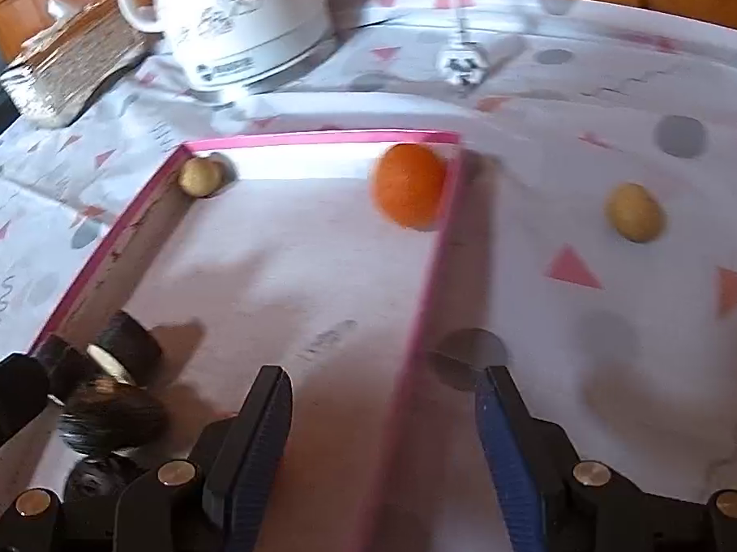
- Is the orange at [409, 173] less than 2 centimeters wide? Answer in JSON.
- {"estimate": false}
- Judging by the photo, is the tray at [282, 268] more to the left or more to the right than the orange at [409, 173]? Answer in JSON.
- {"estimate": "left"}
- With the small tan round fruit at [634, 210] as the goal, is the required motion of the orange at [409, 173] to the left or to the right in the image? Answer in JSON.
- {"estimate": "right"}
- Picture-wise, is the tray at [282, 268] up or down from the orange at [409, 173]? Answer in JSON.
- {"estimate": "down"}
